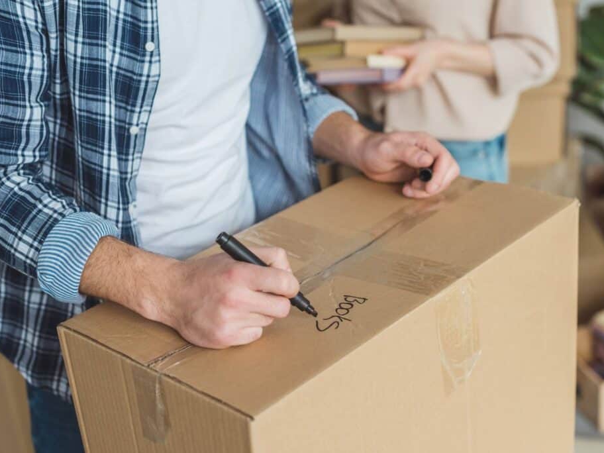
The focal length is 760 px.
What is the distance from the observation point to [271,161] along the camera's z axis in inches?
40.7

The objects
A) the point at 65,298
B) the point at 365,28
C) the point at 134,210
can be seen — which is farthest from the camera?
the point at 365,28

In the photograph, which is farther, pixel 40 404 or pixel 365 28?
pixel 365 28

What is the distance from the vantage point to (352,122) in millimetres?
973

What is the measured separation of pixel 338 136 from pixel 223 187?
16 centimetres

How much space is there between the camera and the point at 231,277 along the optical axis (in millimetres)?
591

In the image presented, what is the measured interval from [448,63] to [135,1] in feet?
2.61

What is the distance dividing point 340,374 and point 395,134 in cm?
42

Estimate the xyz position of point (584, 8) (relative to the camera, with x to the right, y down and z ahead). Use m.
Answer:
(1.10, -0.85, 2.95)

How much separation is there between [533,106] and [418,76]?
0.80 m

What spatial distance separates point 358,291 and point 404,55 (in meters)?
0.80

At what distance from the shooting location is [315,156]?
1.03 metres

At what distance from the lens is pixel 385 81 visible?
1.38 m

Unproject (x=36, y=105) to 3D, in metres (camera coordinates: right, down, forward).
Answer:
(-0.25, -0.11, 0.70)

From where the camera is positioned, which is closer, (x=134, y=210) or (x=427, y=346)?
(x=427, y=346)

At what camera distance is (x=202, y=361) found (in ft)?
1.89

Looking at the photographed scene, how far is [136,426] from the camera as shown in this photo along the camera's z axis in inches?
23.4

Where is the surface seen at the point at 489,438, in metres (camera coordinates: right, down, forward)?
(0.18, 0.20, 0.73)

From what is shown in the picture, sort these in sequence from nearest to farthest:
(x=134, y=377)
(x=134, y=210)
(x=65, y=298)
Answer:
(x=134, y=377)
(x=65, y=298)
(x=134, y=210)

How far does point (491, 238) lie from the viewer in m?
0.72

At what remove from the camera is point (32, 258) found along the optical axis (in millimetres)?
666

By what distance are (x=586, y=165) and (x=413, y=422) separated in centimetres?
270
